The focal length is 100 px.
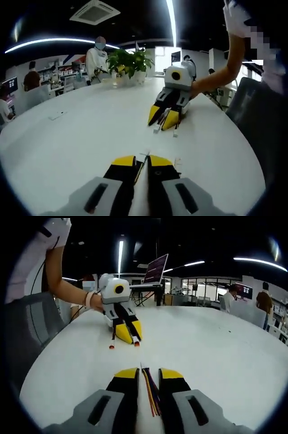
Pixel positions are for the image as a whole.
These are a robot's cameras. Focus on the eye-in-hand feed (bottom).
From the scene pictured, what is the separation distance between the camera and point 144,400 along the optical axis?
82mm

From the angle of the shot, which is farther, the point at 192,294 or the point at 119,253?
the point at 192,294

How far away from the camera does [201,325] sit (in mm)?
317

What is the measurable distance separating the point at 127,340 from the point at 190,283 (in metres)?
6.508

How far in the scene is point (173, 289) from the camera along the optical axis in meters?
4.853

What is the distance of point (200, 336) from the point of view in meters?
0.233

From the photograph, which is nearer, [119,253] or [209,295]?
[119,253]

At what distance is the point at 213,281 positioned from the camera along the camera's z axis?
3.980 m

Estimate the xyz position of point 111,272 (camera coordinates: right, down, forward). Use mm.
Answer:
(-2087, -3307, 4729)

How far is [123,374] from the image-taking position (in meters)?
0.092

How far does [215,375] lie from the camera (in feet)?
0.340

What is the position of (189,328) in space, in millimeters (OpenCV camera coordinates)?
(136, 2, 283)

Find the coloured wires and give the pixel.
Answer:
(151,393)

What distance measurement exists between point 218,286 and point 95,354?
19.632 ft

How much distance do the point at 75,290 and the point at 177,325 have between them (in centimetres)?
37.8

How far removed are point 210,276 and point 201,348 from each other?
5906 mm

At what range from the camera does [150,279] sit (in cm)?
69.7

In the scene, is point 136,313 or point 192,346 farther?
point 136,313
